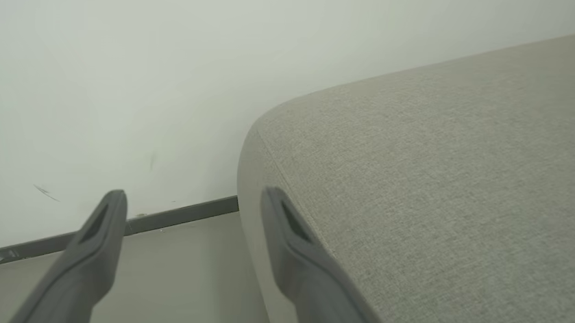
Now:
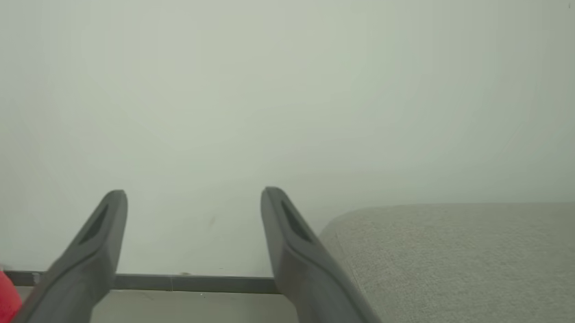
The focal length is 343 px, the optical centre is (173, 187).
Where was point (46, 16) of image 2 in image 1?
out of view
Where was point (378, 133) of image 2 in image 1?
[289, 33]
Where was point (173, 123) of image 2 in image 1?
[88, 65]
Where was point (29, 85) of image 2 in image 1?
out of view
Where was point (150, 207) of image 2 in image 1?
[89, 159]
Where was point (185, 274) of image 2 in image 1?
[142, 216]
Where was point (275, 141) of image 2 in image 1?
[194, 62]
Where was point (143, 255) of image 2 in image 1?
hidden
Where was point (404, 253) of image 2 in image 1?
[314, 128]
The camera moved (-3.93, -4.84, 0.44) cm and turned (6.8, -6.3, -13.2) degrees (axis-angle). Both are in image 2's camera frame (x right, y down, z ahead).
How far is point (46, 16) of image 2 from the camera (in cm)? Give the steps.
Same point in image 1: out of view, so can't triangulate
Depth: about 62.3 cm
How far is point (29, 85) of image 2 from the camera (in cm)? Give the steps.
Same point in image 1: out of view, so can't triangulate
Depth: about 68.6 cm
